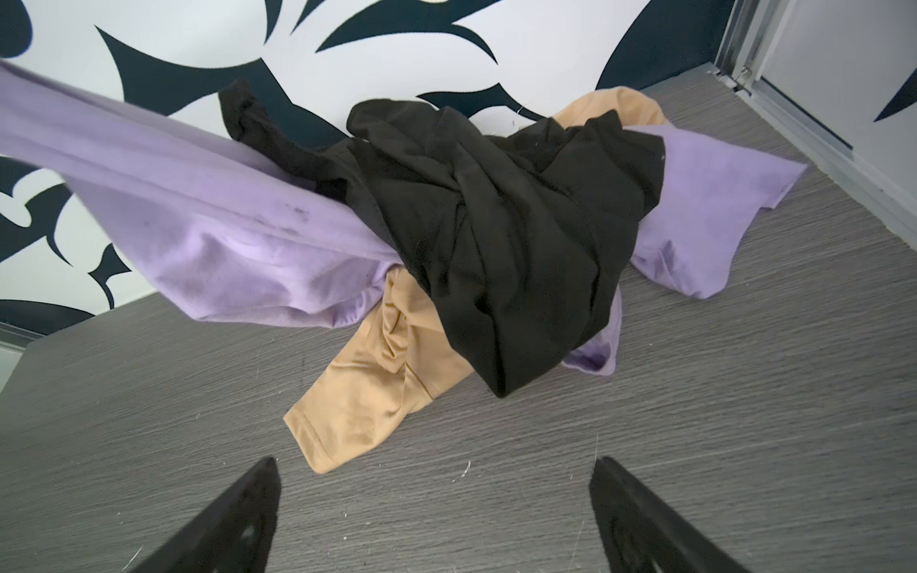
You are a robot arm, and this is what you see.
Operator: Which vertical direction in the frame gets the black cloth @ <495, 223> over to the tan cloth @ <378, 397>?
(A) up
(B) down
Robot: (B) down
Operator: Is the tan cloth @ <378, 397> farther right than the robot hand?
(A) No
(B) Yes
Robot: (A) No
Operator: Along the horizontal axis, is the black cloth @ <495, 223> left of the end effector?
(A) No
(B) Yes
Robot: (A) No
